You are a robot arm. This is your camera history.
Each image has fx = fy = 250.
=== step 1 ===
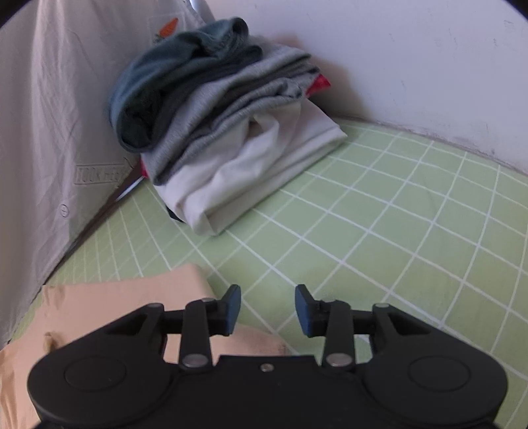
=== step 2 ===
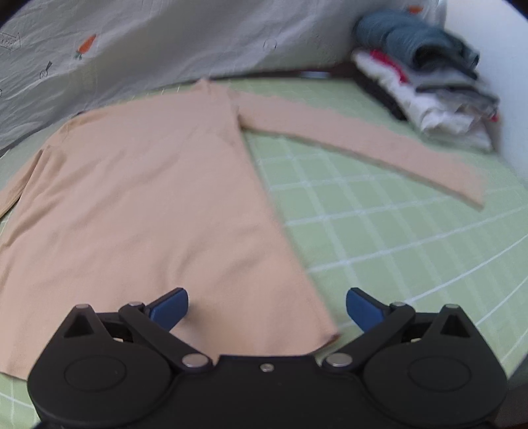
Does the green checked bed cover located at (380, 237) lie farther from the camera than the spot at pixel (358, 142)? no
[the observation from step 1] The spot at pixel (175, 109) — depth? around 24.2 cm
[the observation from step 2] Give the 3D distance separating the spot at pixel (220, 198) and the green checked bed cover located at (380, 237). around 14.9 cm
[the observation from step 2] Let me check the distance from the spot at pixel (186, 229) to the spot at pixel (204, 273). around 4.7 cm
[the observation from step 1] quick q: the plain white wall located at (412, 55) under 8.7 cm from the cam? no
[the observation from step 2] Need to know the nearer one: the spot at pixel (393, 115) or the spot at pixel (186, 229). the spot at pixel (186, 229)
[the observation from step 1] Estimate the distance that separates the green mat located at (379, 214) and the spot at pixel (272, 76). around 18.5 cm
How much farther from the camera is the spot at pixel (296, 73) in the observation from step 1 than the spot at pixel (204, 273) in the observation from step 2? 7.2 cm
